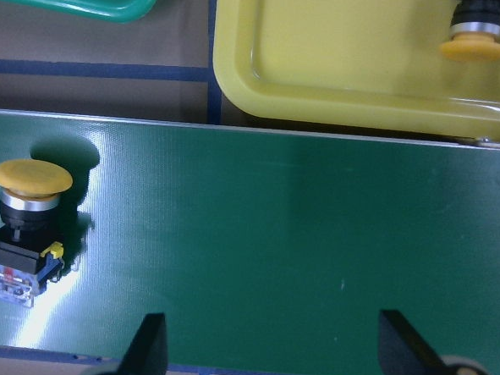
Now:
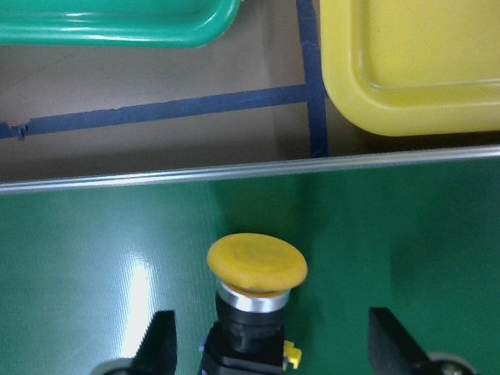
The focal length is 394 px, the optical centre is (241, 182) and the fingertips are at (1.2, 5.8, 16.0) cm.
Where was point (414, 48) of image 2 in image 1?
[292, 54]
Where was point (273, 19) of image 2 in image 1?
[189, 11]
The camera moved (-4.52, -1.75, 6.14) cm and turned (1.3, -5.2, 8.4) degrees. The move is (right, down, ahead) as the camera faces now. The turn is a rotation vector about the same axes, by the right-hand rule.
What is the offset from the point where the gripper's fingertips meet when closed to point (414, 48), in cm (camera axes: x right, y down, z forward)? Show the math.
In image 1: (292, 54)
Lens distortion: small
With the camera's turn undone = (292, 54) rotated by (-1.3, 5.2, -8.4) degrees = (309, 53)
Shift in x = 309 − 414 = -105 px
Pixels from centre = 309 − 241 = 68 px
Depth = (focal length × move right − pixels from centre × move ahead) ÷ shift = (394 × (-4.52) − 68 × 6.14) ÷ (-105) = (-1780.88 − 417.52) ÷ (-105) = -2198.4 ÷ (-105) = 20.9 cm
Right of the camera = (x − centre x) × depth ÷ focal length = (414 − 241) × 20.9 ÷ 394 = 9.2 cm
Down from the camera = (y − centre y) × depth ÷ focal length = (48 − 182) × 20.9 ÷ 394 = -7.1 cm
From the fingertips = (right, down, depth) − fingertips = (9.2, -7.1, 20.9) − (1.2, 5.8, 16.0) = (8.0, -12.9, 4.9) cm
Is that point where the fingertips would close? no
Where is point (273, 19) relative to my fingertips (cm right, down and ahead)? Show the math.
In image 1: (189, 11)
Lens distortion: small
With the camera's turn undone = (189, 11) rotated by (-1.3, 5.2, -8.4) degrees = (202, 30)
Shift in x = 202 − 273 = -71 px
Pixels from centre = 202 − 241 = -39 px
Depth = (focal length × move right − pixels from centre × move ahead) ÷ shift = (394 × (-4.52) − (-39) × 6.14) ÷ (-71) = (-1780.88 − (-239.46)) ÷ (-71) = -1541.42 ÷ (-71) = 21.7 cm
Right of the camera = (x − centre x) × depth ÷ focal length = (273 − 241) × 21.7 ÷ 394 = 1.8 cm
Down from the camera = (y − centre y) × depth ÷ focal length = (19 − 182) × 21.7 ÷ 394 = -9.0 cm
From the fingertips = (right, down, depth) − fingertips = (1.8, -9.0, 21.7) − (1.2, 5.8, 16.0) = (0.6, -14.8, 5.7) cm
Is that point where the fingertips would close? no
